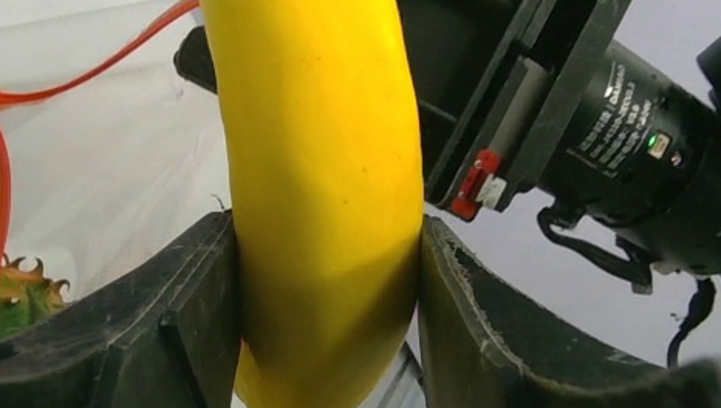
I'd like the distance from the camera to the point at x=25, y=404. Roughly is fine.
54 millimetres
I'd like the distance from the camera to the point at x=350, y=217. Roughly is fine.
127 millimetres
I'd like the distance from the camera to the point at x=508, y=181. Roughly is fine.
191 millimetres
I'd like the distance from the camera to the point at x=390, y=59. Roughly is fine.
126 millimetres
